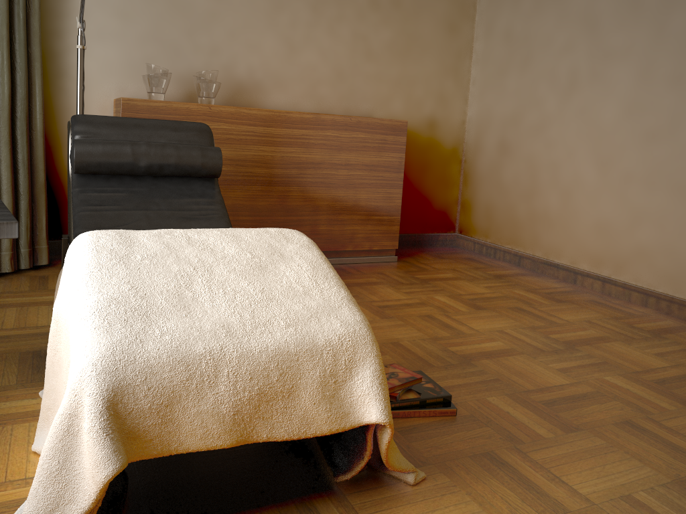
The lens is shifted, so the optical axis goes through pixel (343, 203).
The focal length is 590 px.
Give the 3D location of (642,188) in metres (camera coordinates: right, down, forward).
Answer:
(1.57, -0.08, 3.10)

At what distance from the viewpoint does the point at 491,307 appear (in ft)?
9.41

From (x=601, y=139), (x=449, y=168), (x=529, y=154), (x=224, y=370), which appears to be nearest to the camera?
(x=224, y=370)

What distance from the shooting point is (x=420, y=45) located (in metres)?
4.14

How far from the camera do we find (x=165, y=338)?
113 cm

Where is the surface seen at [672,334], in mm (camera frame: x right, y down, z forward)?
(1463, 580, 2629)

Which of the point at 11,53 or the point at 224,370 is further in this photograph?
the point at 11,53

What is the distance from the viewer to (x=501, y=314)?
9.08ft

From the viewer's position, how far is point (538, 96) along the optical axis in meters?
3.76

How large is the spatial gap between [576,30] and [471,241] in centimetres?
161

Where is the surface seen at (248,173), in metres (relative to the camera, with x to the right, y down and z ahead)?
(-0.52, -0.17, 3.27)

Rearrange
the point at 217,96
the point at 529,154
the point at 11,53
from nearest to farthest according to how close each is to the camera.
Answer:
the point at 11,53 → the point at 217,96 → the point at 529,154

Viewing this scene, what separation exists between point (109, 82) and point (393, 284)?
193 centimetres

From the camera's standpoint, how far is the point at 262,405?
3.77ft

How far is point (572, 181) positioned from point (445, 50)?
1.37 meters

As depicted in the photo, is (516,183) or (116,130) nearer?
(116,130)

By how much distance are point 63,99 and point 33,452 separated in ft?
7.55

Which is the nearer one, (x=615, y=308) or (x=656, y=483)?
(x=656, y=483)

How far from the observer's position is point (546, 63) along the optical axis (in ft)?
12.1

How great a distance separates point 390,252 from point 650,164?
61.5 inches

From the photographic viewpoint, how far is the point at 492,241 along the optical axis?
13.6 ft

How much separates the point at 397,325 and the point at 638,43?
2001mm

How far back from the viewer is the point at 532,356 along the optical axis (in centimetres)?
224
